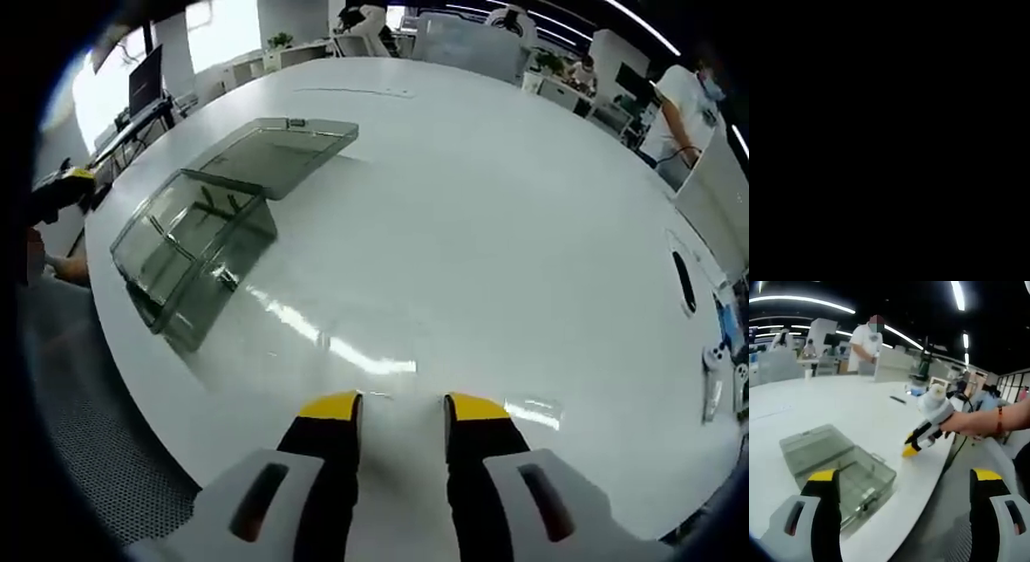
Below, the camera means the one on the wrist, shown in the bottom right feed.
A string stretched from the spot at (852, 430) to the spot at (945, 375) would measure 5989 millimeters.
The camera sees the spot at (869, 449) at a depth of 345 millimeters.
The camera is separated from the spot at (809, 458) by 230 millimeters.
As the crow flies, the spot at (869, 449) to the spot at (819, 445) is 139 millimeters.
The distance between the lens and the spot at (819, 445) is 287 millimeters.
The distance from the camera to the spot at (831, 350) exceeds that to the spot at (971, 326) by 932 millimeters.
